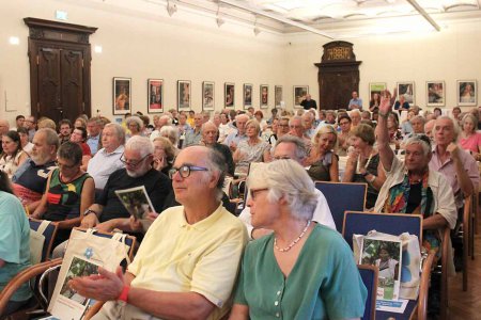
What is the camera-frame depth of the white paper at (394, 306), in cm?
315.0
